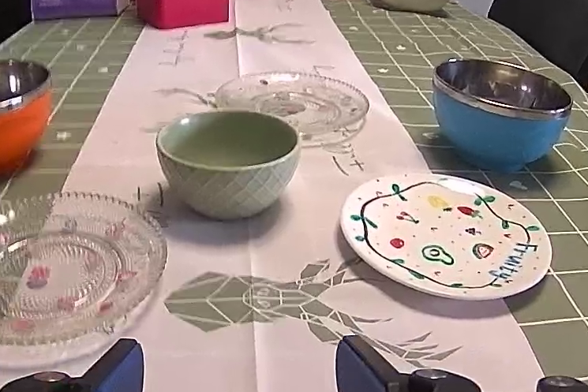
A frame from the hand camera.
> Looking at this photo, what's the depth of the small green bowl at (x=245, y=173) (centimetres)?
35.6 centimetres
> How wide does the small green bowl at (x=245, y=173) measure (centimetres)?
8.5 centimetres
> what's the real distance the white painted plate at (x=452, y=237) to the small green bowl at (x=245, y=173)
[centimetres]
14.5 centimetres
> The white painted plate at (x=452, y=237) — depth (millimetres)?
376 millimetres
